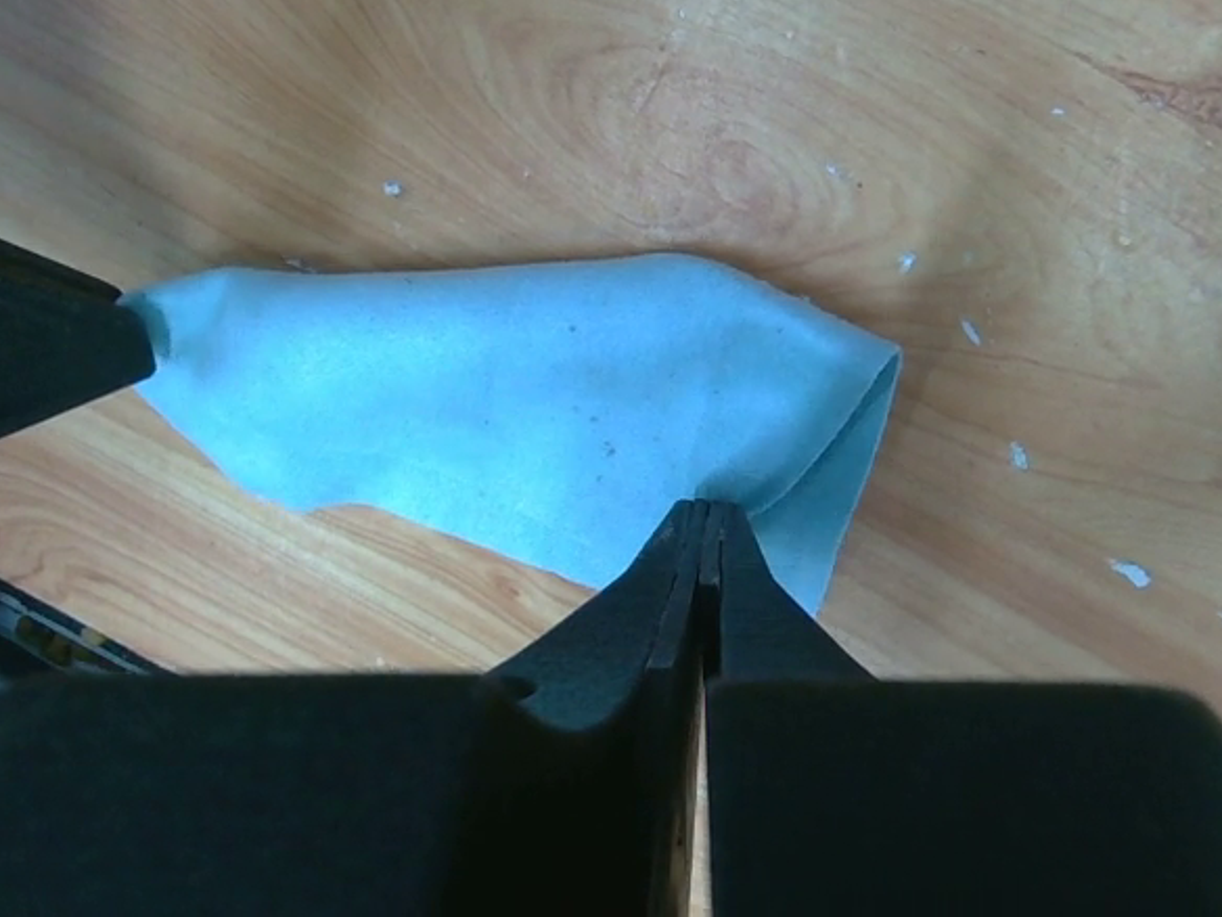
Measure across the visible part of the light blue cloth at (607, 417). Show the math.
Actual size ≈ 12.6 cm
Endpoints: (158, 365), (875, 449)
Size in the image = √((875 - 158)² + (449 - 365)²) = 722 px
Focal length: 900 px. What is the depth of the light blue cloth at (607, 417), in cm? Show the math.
Distance = focal length × actual size / size in the image = 900 × 12.6 / 722 = 15.7 cm
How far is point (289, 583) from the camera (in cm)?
18.9
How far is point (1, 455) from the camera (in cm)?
19.7
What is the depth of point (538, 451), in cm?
15.4
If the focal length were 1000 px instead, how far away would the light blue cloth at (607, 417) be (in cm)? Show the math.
Distance = focal length × actual size / size in the image = 1000 × 12.6 / 722 = 17.5 cm
